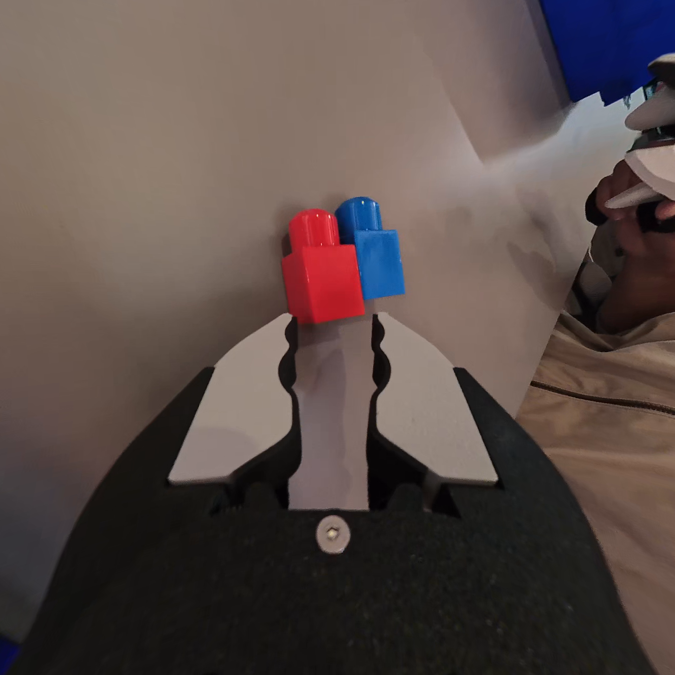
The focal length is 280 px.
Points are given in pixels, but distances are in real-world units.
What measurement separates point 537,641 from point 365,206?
166mm

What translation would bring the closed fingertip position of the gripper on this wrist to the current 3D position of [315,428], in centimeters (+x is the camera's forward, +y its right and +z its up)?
(3.3, -1.3, -6.6)

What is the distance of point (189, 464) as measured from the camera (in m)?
0.064

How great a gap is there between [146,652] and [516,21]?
1.543ft

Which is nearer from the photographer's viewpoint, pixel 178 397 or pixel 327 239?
pixel 178 397

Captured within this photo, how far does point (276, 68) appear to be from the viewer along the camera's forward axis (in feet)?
0.522

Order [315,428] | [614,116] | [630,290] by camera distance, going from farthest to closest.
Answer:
[614,116] → [630,290] → [315,428]

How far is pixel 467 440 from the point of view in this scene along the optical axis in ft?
0.228

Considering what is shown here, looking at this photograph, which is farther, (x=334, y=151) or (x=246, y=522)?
(x=334, y=151)

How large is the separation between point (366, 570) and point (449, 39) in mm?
345

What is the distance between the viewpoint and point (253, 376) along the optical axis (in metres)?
0.089

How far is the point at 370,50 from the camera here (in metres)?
0.191

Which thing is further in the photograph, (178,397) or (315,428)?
(315,428)

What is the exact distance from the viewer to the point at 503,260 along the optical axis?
27.7cm

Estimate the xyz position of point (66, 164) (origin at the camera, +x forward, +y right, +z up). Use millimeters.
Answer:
(116, -111, 71)

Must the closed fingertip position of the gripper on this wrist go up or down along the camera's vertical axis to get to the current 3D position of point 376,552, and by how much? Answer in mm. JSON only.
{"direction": "down", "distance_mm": 45}

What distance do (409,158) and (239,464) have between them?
0.232m

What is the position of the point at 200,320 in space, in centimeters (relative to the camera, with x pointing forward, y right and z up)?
(14.2, -6.9, 0.9)

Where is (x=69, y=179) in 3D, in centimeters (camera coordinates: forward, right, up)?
(11.6, -11.0, 6.5)

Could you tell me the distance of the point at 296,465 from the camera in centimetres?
7.6

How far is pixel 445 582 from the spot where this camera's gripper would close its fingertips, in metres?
0.112

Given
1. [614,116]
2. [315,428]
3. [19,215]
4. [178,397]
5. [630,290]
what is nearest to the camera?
[178,397]

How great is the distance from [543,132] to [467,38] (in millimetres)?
135

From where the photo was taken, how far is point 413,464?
0.064m

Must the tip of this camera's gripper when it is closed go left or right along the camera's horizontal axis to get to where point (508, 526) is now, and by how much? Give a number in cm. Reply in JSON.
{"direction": "right", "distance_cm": 3.4}

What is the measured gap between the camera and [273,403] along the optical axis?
0.080 meters

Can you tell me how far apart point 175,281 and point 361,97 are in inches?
6.73
